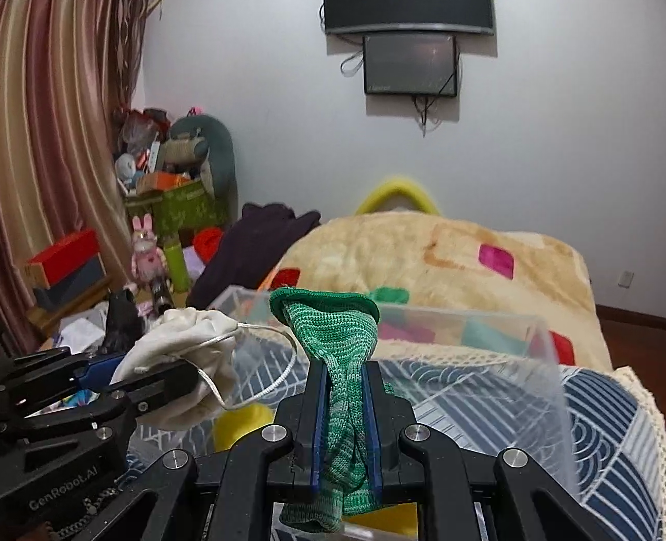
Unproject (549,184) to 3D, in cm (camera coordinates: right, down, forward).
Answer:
(95.2, -40.5, 114.1)

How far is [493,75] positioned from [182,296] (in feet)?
4.802

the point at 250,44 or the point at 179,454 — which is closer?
the point at 179,454

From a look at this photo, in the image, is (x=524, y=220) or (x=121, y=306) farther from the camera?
(x=524, y=220)

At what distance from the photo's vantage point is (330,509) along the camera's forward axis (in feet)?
0.250

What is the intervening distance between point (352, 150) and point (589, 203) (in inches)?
45.36

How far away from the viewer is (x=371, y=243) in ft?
2.234

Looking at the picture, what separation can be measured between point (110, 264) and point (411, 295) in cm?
169.6

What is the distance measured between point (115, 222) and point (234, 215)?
70.6 cm

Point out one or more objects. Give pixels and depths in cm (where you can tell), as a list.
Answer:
- green knitted sock (344,355): 12.3 cm
- clear plastic box (529,345)
- yellow ball (241,425): 18.2 cm

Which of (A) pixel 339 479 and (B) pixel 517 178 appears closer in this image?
(A) pixel 339 479

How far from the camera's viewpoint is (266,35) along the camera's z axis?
1.259 m

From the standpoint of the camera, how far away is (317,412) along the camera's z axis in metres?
0.083

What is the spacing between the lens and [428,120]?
48.65 inches

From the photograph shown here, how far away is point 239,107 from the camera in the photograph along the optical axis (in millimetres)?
1487

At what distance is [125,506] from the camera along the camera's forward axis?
0.140ft

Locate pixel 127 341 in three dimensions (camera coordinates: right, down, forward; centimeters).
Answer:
(-45.2, 14.5, 58.1)

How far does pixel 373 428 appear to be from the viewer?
77 mm
